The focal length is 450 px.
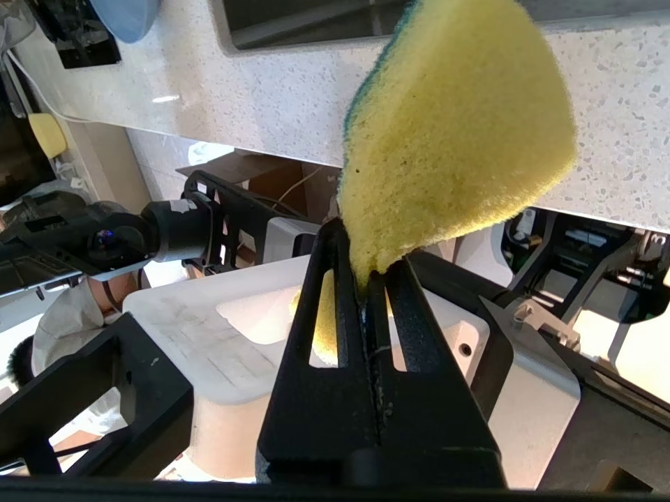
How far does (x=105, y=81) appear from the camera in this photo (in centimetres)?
73.0

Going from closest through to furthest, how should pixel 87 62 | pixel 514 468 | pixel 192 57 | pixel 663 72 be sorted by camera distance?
pixel 663 72 < pixel 514 468 < pixel 192 57 < pixel 87 62

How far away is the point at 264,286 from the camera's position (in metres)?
0.365

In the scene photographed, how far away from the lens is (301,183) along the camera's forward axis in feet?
5.473

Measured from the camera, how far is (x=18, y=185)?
1.239m

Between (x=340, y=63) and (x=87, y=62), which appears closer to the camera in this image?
(x=340, y=63)

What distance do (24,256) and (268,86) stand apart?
0.318m

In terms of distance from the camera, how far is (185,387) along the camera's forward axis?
241 millimetres

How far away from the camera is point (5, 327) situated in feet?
9.500

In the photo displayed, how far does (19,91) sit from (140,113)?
2.040ft

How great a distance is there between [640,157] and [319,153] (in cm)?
24.4

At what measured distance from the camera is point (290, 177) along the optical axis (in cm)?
166.3

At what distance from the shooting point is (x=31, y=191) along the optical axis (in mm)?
1253

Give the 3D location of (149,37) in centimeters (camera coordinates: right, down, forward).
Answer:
(-23.3, -26.7, 55.0)

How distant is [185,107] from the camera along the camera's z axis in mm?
557

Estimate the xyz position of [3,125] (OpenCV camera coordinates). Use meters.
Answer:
(-0.903, -0.341, 1.175)

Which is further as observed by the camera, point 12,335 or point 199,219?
point 12,335

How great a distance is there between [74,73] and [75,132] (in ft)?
1.074

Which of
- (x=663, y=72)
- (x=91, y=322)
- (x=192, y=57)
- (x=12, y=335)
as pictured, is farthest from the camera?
(x=12, y=335)

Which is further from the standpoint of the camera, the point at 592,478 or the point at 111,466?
the point at 592,478

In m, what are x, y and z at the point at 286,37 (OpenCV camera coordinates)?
(-0.053, -0.230, 0.483)

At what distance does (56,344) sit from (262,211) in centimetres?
93.2

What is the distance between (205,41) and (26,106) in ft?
2.915
